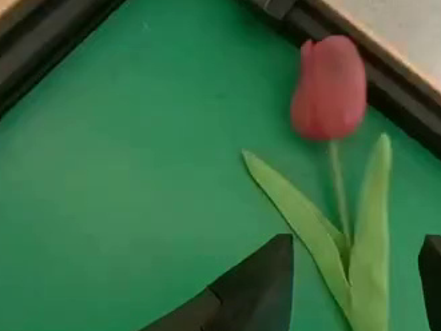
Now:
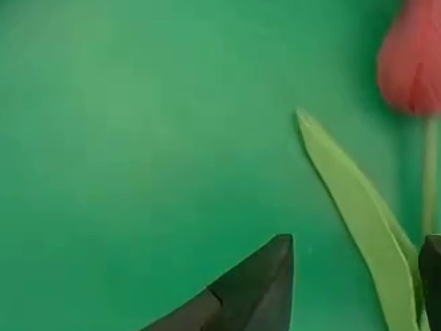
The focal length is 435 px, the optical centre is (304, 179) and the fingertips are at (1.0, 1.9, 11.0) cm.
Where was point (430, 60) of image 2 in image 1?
[321, 104]
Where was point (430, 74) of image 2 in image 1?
[323, 113]
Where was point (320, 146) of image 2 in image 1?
[259, 170]
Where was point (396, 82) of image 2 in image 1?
[302, 121]
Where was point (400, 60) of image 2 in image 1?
[302, 107]
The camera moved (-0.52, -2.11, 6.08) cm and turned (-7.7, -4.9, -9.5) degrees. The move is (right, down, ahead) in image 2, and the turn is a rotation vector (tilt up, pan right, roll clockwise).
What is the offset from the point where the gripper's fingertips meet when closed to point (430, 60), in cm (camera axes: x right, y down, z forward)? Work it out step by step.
In image 1: (321, 104)
Lens distortion: small
Corrected for the turn = (321, 104) rotated by (7.7, 4.9, 9.5) degrees = (377, 49)
Disparity in x = 377 - 430 = -53 px
Pixels from centre = 377 - 304 = 73 px
Depth = (focal length · move right - pixels from centre · move ahead) / disparity = (435 · (-0.52) - 73 · 6.08) / (-53) = (-226.2 - 443.84) / (-53) = -670.04 / (-53) = 12.6 cm
Right of the camera = (x - centre x) · depth / focal length = (430 - 304) · 12.6 / 435 = 3.6 cm
Down from the camera = (y - centre y) · depth / focal length = (60 - 179) · 12.6 / 435 = -3.4 cm
From the fingertips = (right, down, depth) - fingertips = (3.6, -3.4, 12.6) - (1.0, 1.9, 11.0) = (2.6, -5.3, 1.6) cm
If I closed now, would that point be between the fingertips? no
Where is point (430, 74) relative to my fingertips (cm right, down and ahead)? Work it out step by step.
In image 1: (323, 113)
Lens distortion: small
Corrected for the turn = (323, 113) rotated by (7.7, 4.9, 9.5) degrees = (378, 58)
Disparity in x = 378 - 430 = -52 px
Pixels from centre = 378 - 304 = 74 px
Depth = (focal length · move right - pixels from centre · move ahead) / disparity = (435 · (-0.52) - 74 · 6.08) / (-52) = (-226.2 - 449.92) / (-52) = -676.12 / (-52) = 13.0 cm
Right of the camera = (x - centre x) · depth / focal length = (430 - 304) · 13.0 / 435 = 3.8 cm
Down from the camera = (y - centre y) · depth / focal length = (74 - 179) · 13.0 / 435 = -3.1 cm
From the fingertips = (right, down, depth) - fingertips = (3.8, -3.1, 13.0) - (1.0, 1.9, 11.0) = (2.8, -5.0, 2.0) cm
If I closed now, would that point be between the fingertips? no
